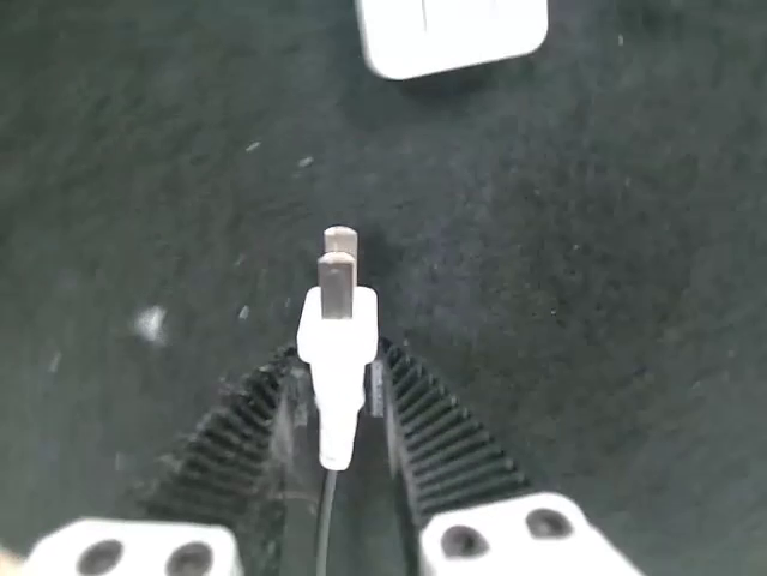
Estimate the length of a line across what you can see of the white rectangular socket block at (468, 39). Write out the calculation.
Physical size ~ 3.1 cm
Opposite edges: (362, 39), (544, 39)
Size in the image = 544 - 362 = 182 px
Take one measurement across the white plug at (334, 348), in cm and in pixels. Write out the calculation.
Physical size ~ 1.6 cm
Opposite edges: (297, 348), (376, 348)
Size in the image = 376 - 297 = 79 px
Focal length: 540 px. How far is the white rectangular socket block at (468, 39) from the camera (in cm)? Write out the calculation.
Depth = focal length * physical size / size in the image = 540 * 3.1 / 182 = 9.2 cm
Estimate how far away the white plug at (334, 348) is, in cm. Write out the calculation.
Depth = focal length * physical size / size in the image = 540 * 1.6 / 79 = 10.9 cm
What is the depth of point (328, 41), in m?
0.106
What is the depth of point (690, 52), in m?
0.116
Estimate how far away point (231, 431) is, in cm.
9.5
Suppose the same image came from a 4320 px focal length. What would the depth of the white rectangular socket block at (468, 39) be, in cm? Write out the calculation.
Depth = focal length * physical size / size in the image = 4320 * 3.1 / 182 = 73.6 cm
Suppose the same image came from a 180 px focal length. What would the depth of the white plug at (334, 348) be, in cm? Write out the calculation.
Depth = focal length * physical size / size in the image = 180 * 1.6 / 79 = 3.6 cm
